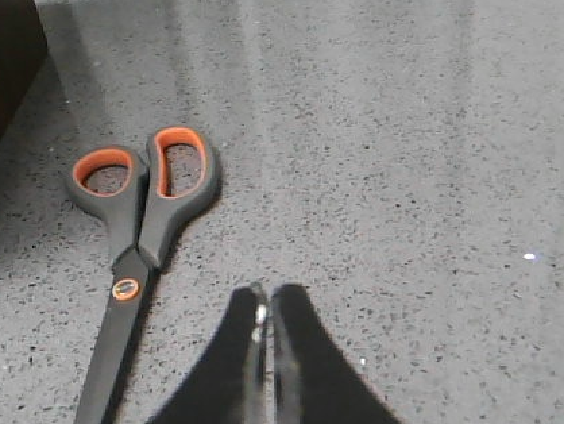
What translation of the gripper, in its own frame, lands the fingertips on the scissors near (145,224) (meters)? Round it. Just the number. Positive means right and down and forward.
-0.05, 0.06, 0.17
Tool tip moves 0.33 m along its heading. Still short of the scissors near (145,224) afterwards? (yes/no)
No
